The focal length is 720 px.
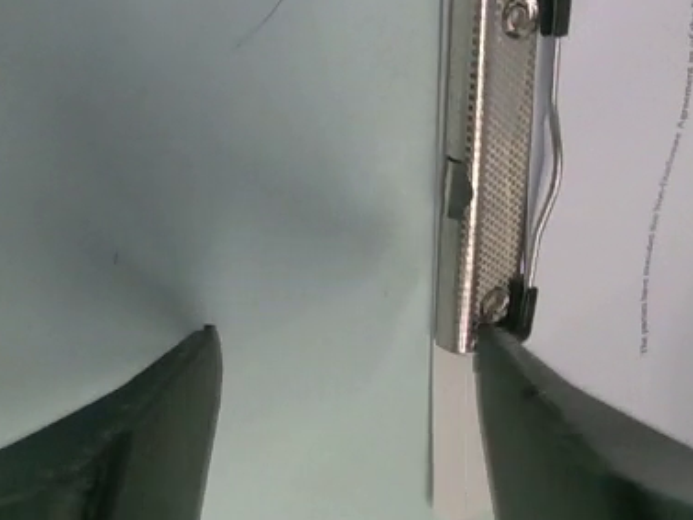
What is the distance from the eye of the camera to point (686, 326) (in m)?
0.23

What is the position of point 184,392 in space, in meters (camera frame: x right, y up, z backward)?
(-0.027, -0.022, -0.120)

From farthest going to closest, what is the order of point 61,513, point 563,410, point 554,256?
point 554,256 → point 563,410 → point 61,513

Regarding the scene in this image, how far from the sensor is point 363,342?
0.559 ft

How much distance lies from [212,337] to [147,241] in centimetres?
2.4

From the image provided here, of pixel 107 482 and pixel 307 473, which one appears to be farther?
pixel 307 473

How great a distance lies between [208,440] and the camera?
5.51 inches

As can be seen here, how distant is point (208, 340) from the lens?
0.14 metres

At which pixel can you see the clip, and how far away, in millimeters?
(493, 149), 158 millimeters

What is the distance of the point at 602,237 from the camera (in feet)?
0.65

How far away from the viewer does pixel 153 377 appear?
0.12m

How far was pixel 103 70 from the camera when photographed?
120 millimetres

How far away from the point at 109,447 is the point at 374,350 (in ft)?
0.30

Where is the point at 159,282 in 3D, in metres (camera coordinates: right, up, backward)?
(-0.037, -0.004, -0.140)

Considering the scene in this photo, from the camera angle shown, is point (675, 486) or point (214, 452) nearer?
point (675, 486)

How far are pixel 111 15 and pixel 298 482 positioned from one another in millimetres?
115

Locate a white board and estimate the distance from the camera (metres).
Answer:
(464,414), 0.196 metres

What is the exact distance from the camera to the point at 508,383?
0.12m

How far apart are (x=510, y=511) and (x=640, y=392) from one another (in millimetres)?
134
